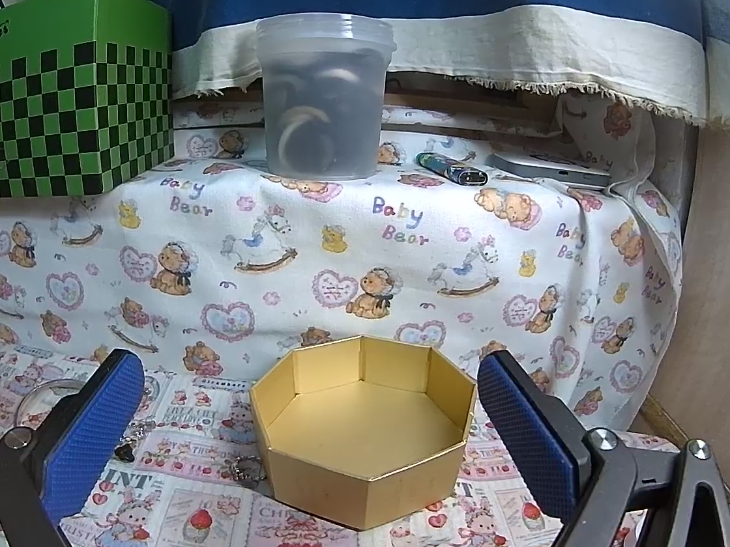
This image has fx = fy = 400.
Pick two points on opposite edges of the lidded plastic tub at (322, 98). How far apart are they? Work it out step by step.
Real span: about 7.8 cm
Edge pixels: (262, 96), (383, 96)
Apparent span = 383 - 262 = 121 px
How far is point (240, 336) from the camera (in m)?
0.266
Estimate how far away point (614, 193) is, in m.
0.245
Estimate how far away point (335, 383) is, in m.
0.265
